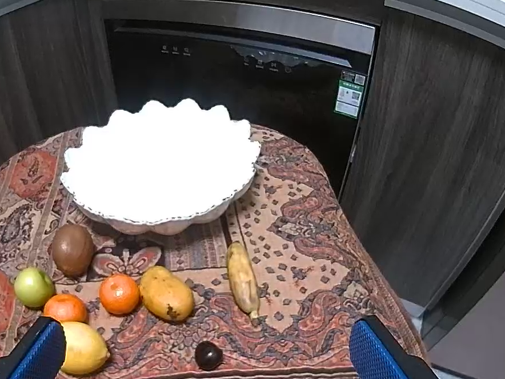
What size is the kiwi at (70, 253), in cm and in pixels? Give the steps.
Real size ≈ 6.3 cm
Edges: (65, 275), (79, 225)
Size in the image = sqrt((79 - 65)^2 + (275 - 225)^2) = 52 px
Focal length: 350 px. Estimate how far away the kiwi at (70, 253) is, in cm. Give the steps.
Distance from the camera = focal length * real size / size in the image = 350 * 6.3 / 52 = 42.4 cm
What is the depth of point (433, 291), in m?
0.738
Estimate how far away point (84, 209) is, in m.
0.421
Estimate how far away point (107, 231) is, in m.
0.477
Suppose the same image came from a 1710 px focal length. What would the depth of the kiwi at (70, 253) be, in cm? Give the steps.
Distance from the camera = focal length * real size / size in the image = 1710 * 6.3 / 52 = 207.2 cm
